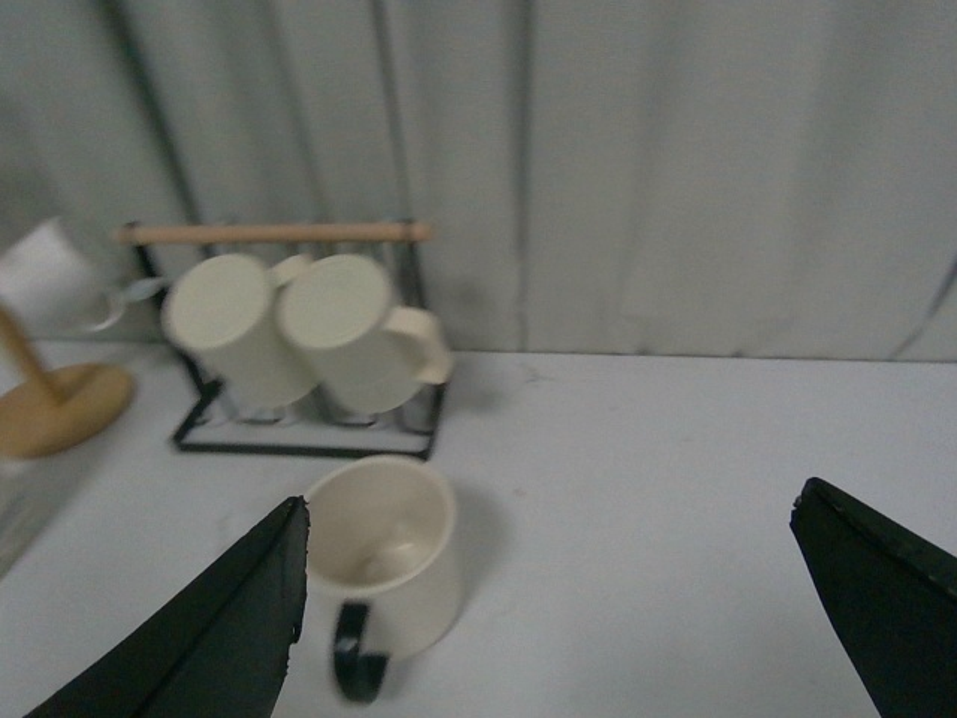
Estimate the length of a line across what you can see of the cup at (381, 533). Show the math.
Physical span: about 12.1 cm
Opposite edges: (377, 457), (388, 660)
Span in the image = sqrt((388 - 377)^2 + (660 - 457)^2) = 203 px
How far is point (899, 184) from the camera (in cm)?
41.6
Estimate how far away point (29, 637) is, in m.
0.39
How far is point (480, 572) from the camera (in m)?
0.40
